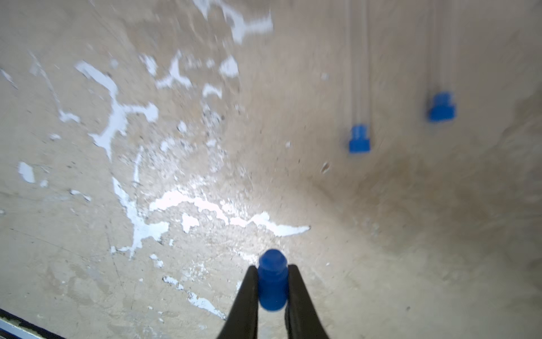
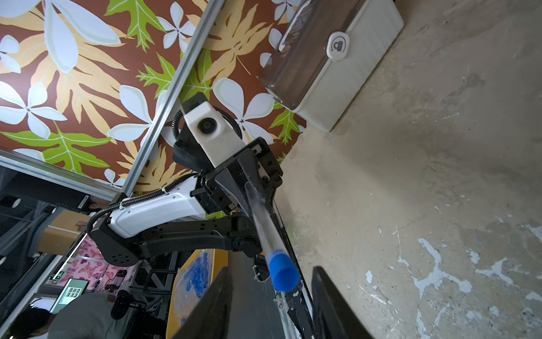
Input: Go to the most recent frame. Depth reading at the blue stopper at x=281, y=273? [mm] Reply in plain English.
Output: I'd estimate 88 millimetres.
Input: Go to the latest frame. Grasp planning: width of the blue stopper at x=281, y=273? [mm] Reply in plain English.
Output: I'd say 13 millimetres.
